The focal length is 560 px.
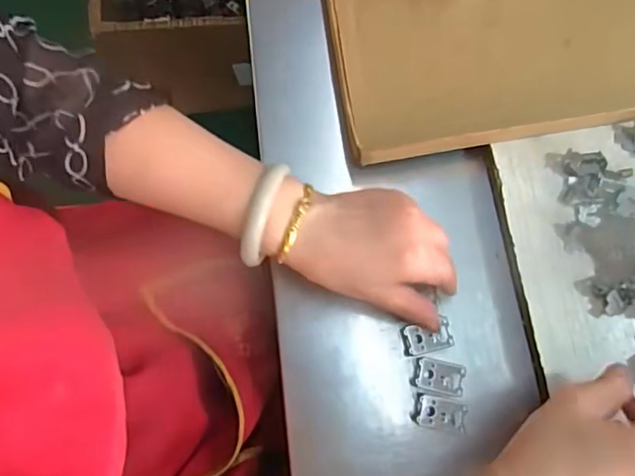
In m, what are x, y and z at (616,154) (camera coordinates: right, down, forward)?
(0.236, -0.066, 0.436)

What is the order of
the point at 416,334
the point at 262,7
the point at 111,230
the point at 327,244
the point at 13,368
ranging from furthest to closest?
the point at 262,7 > the point at 111,230 > the point at 416,334 > the point at 327,244 > the point at 13,368

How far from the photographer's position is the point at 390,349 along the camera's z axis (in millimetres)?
436

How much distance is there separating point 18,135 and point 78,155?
3.7 cm

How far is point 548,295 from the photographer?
409 millimetres

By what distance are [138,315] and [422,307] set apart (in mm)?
201

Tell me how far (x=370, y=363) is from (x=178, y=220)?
19.9 cm

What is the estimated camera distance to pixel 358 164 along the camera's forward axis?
441 millimetres

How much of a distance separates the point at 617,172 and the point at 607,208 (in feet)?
0.103

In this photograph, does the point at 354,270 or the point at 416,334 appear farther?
the point at 416,334

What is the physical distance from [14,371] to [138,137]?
0.172 m

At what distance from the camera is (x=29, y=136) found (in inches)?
13.34

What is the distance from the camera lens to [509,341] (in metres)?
0.428

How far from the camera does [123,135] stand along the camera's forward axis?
0.343 meters

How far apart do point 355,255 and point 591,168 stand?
0.703ft

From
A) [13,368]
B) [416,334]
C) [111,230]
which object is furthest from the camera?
[111,230]

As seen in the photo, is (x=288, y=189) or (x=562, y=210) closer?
(x=288, y=189)

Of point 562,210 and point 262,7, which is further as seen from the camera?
point 262,7

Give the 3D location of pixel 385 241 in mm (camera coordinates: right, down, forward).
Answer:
(43, 2, 349)

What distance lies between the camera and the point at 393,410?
0.428 m

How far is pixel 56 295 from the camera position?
248 mm

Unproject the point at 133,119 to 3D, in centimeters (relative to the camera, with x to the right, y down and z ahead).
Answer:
(-11.4, -7.3, 34.6)

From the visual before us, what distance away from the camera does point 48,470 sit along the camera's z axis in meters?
0.215
